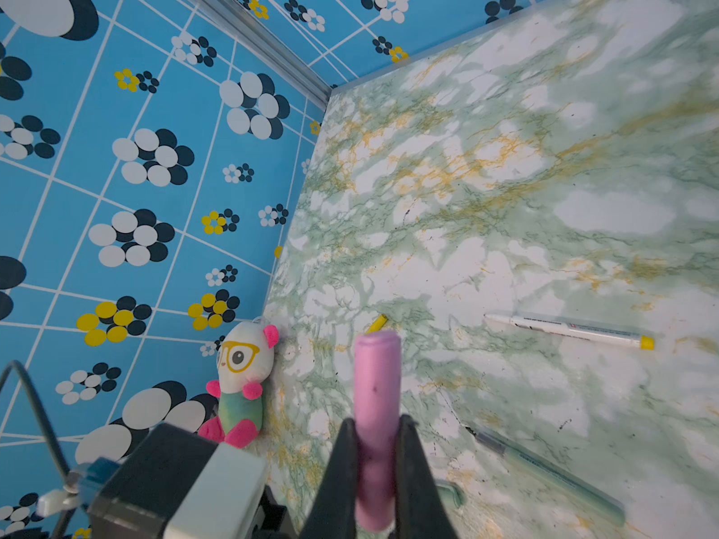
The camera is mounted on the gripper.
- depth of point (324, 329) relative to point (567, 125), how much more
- 179 millimeters
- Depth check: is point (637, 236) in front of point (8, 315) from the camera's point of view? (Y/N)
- Y
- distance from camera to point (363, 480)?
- 71 millimeters
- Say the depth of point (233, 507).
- 100 millimeters
